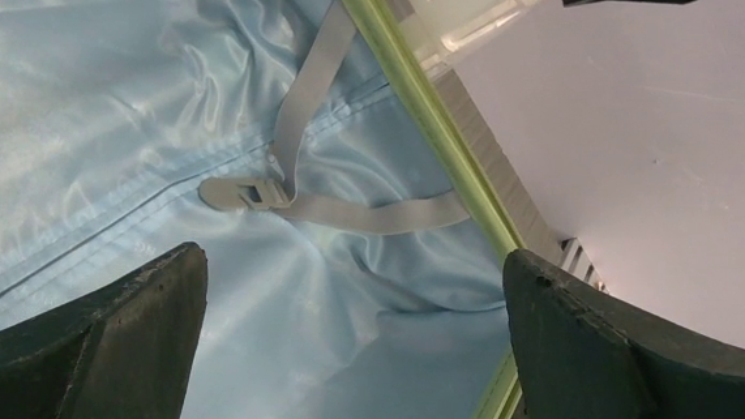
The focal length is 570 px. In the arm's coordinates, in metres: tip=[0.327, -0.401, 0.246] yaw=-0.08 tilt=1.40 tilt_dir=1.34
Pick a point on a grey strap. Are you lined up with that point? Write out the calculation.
Grey strap: pixel (240, 192)
Going straight down, the gripper lands at: (95, 363)
Gap right in the image: about 0.069 m
Gap up in the image: about 0.119 m
Image right, in the arm's axes = (cos(yaw), sin(yaw)) = (cos(-0.08), sin(-0.08)) = (0.997, -0.080)
Image up, in the arm's axes = (-sin(yaw), cos(yaw)) = (0.080, 0.997)
Move = gap right * image right + gap up * image up = 0.069 * (0.997, -0.080) + 0.119 * (0.080, 0.997) = (0.078, 0.113) m
Target = tip + move = (0.327, -0.401) + (0.078, 0.113) = (0.405, -0.288) m
Length of the move = sqrt(0.078^2 + 0.113^2) = 0.137 m
Lined up (within 0.02 m)? 0.137 >= 0.02, so no
